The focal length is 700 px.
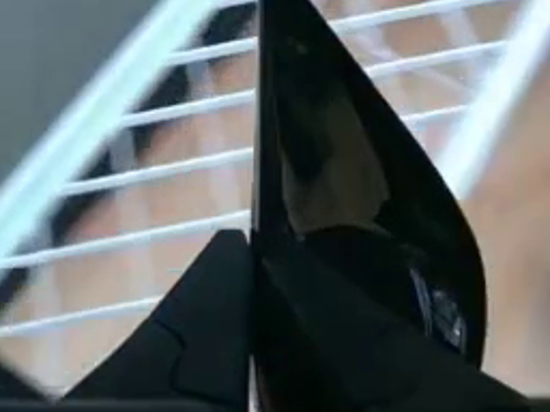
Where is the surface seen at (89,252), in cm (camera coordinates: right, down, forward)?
(-6.8, 1.7, 25.0)

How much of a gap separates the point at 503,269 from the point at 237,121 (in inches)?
7.82

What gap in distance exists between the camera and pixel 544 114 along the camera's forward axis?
43.8cm

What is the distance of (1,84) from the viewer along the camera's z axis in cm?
141.8

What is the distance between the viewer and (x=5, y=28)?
1.481m

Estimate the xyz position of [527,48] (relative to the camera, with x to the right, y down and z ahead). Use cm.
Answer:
(9.6, -6.1, 27.7)

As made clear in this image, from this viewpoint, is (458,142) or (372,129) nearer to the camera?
(372,129)

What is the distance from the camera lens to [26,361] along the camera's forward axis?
0.756ft

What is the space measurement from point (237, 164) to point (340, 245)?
5.73 inches

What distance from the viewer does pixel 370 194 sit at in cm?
12.5

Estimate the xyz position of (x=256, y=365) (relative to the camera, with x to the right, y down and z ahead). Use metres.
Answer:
(-0.003, 0.021, 0.095)

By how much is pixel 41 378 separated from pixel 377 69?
6.68 inches

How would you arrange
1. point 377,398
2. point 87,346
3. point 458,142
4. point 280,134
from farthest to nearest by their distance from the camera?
1. point 458,142
2. point 87,346
3. point 280,134
4. point 377,398

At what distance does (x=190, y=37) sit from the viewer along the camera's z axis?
27.9 cm

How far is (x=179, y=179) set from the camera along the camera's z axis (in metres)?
0.262

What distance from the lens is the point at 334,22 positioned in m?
0.288

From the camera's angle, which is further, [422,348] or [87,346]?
[87,346]

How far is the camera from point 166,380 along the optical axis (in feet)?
0.205

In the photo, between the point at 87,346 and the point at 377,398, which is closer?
the point at 377,398

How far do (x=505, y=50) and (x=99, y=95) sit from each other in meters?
0.160

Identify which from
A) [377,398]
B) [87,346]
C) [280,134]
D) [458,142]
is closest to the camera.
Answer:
[377,398]

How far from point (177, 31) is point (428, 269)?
7.10 inches

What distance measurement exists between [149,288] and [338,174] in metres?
0.139
